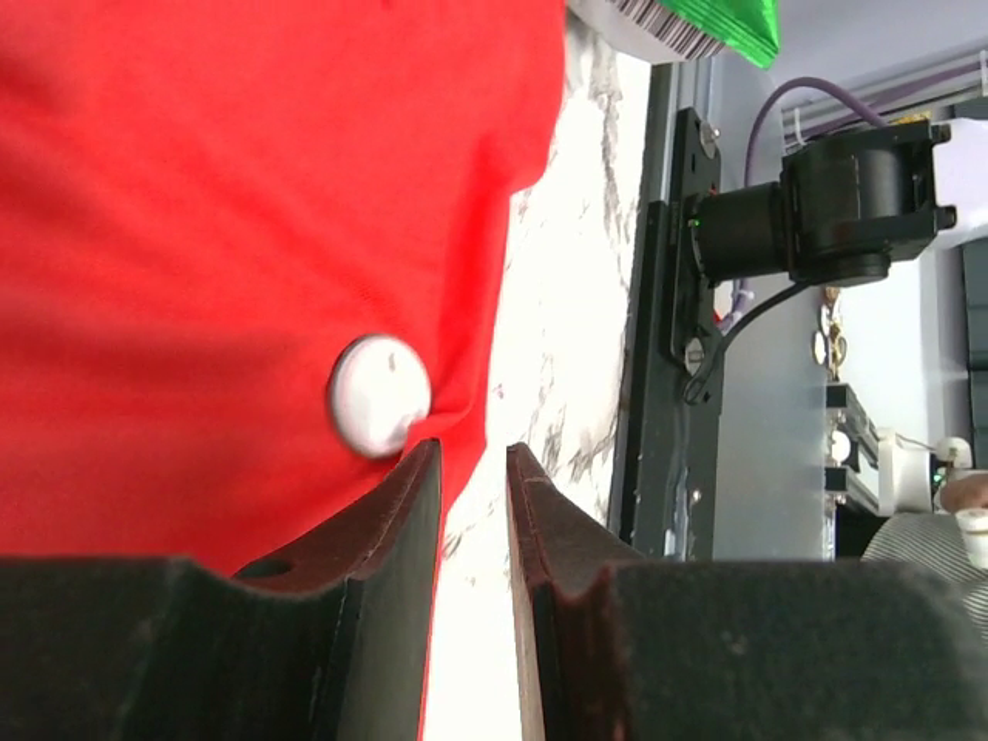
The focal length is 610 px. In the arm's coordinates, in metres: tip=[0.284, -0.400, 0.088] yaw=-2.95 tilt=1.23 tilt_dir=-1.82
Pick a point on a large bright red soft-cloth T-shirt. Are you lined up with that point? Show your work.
Large bright red soft-cloth T-shirt: pixel (249, 186)
Going straight down, the gripper lands at: (321, 458)
Error right in the picture ~ -0.032 m
Error up in the picture ~ 0.077 m
Picture right, in the arm's axes = (cos(yaw), sin(yaw)) = (cos(-2.95), sin(-2.95)) = (-0.982, -0.190)
Picture up, in the arm's axes = (-sin(yaw), cos(yaw)) = (0.190, -0.982)
Move = error right * picture right + error up * picture up = -0.032 * (-0.982, -0.190) + 0.077 * (0.190, -0.982) = (0.046, -0.070) m
Target = tip + move = (0.284, -0.400) + (0.046, -0.070) = (0.330, -0.470) m
Length of the move = sqrt(0.046**2 + (-0.070)**2) = 0.084 m
Lined up (within 0.02 m)? 0.084 >= 0.02, so no
